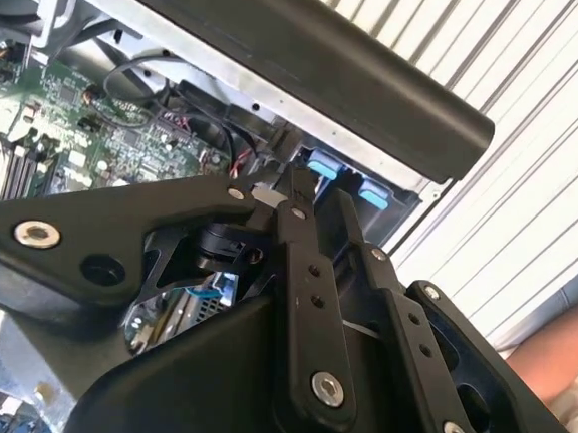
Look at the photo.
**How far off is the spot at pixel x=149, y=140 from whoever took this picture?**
approximately 13.7 inches

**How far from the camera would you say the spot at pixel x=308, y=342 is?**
approximately 2.8 inches

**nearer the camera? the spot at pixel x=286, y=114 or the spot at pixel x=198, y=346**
the spot at pixel x=198, y=346

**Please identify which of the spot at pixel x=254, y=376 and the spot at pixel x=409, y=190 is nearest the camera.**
the spot at pixel x=254, y=376

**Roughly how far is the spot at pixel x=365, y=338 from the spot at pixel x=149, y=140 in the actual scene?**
approximately 12.1 inches

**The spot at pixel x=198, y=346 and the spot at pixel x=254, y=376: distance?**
approximately 0.4 inches

